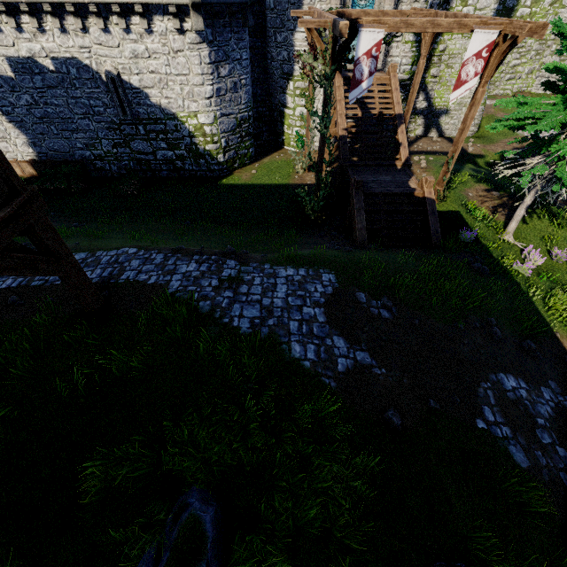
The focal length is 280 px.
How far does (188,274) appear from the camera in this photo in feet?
25.2

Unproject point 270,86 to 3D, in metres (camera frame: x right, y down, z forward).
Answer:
(-0.90, -13.87, 19.95)

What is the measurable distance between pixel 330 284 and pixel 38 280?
8386 mm

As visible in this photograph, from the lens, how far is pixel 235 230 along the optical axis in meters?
13.8

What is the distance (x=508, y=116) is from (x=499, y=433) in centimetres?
978

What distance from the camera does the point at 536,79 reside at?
27594 millimetres

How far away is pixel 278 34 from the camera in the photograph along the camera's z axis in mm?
17578

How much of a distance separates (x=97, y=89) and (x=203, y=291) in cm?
1530

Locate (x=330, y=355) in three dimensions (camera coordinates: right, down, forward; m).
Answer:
(1.01, 1.56, 6.13)

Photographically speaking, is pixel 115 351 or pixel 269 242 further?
pixel 269 242

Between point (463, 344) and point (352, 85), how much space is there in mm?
9315

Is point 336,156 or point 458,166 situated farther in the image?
point 336,156

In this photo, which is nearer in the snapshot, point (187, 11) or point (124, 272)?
point (124, 272)

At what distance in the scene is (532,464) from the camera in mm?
5805

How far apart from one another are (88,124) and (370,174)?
16.1 metres

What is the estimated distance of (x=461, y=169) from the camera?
16859mm

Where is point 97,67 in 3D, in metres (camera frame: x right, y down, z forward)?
(-9.41, -10.94, 14.38)

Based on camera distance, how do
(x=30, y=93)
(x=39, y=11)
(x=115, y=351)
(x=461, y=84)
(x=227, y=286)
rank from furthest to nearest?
(x=30, y=93)
(x=39, y=11)
(x=461, y=84)
(x=227, y=286)
(x=115, y=351)

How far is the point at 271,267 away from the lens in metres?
8.34

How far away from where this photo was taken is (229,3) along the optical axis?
1348 cm

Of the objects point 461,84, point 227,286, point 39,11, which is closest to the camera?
point 227,286

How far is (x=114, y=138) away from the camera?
55.1ft

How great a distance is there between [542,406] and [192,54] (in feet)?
63.7
